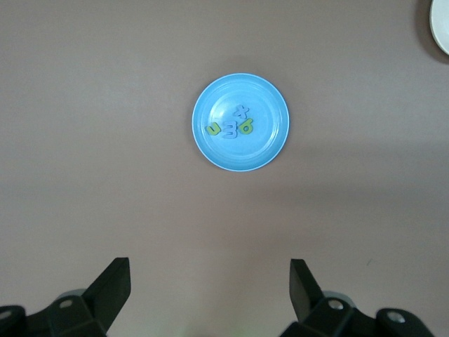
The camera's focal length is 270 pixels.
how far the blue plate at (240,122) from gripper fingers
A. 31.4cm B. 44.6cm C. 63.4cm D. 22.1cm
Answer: B. 44.6cm
